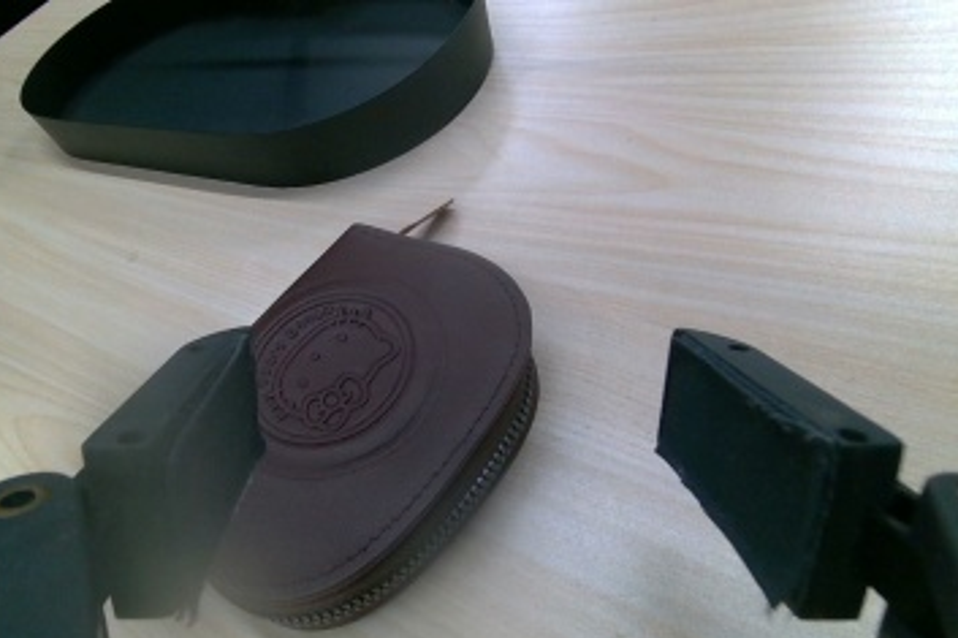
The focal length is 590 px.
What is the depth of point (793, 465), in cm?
6.8
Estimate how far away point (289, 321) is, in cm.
17.2
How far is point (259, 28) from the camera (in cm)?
36.1
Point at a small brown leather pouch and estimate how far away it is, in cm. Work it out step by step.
Position in the image: (394, 373)
Edges: (353, 616), (415, 239)
Apparent size = √((415 − 353)² + (616 − 239)²) = 382 px
True size ≈ 10.3 cm
Depth = focal length × true size / apparent size = 590 × 10.3 / 382 = 15.9 cm
